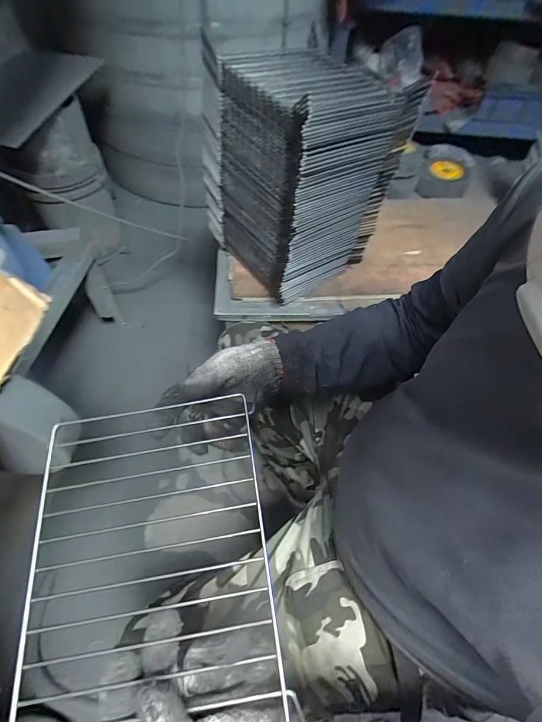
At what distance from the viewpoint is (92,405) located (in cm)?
124.0

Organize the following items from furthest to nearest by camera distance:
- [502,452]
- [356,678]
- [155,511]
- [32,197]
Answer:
[32,197]
[155,511]
[356,678]
[502,452]

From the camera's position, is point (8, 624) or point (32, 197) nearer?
point (8, 624)

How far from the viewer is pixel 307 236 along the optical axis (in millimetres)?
637

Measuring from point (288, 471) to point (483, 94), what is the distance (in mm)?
2398

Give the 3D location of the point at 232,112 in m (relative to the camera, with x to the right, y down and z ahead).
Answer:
(-0.063, -0.413, 0.590)

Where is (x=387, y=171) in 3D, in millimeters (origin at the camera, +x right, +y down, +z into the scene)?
(205, -333, 625)

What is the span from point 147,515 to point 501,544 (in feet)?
2.951

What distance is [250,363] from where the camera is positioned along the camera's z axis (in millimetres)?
415

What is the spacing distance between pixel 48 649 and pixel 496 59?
9.998 feet

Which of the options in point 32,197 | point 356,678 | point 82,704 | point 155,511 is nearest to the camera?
point 356,678

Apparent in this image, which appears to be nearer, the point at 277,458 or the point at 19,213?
the point at 277,458

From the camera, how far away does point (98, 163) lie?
1.260 meters

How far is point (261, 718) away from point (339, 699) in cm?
22.5

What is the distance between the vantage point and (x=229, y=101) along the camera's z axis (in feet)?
1.931

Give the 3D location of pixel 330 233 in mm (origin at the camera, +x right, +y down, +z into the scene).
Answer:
(112, -241, 669)

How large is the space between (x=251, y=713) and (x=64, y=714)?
729mm

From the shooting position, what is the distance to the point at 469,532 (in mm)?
248

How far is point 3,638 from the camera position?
2.422 feet

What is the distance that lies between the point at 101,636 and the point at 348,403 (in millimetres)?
762

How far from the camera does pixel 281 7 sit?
5.230ft

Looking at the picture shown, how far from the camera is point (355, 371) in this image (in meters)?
0.475

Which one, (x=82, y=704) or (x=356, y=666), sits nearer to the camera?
(x=356, y=666)
